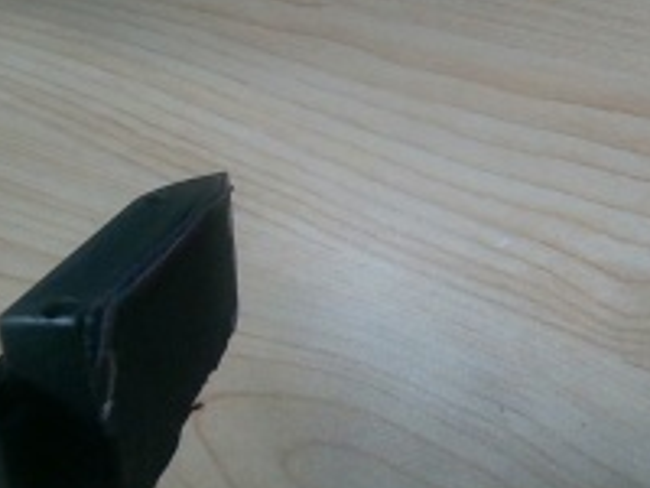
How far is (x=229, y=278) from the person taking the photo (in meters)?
0.099

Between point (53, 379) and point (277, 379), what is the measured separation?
0.082 m

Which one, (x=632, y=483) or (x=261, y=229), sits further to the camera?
(x=261, y=229)

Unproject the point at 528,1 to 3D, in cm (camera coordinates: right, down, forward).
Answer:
(6.5, -7.7, 21.4)

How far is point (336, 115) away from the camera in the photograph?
19.6cm

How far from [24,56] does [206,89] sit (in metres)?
0.071

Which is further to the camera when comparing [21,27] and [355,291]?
[21,27]

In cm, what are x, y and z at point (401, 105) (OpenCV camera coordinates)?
(2.2, -3.8, 19.4)

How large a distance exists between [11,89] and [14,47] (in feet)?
0.081

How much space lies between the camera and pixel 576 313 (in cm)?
14.2

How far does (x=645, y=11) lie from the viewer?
7.89 inches

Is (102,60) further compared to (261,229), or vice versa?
(102,60)

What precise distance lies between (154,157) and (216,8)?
0.240 feet

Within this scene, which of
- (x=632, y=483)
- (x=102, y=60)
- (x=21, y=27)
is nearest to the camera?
(x=632, y=483)

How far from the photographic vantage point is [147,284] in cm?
7.6

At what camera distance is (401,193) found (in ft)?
0.568

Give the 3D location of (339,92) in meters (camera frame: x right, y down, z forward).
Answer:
(0.005, -0.044, 0.202)

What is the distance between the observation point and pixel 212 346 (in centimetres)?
9.5

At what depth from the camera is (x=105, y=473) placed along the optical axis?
2.86 inches

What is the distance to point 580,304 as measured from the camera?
5.63 inches

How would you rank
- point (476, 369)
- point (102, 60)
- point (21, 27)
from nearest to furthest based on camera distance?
point (476, 369)
point (102, 60)
point (21, 27)

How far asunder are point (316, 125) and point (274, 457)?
0.092m

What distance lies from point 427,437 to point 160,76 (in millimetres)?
144
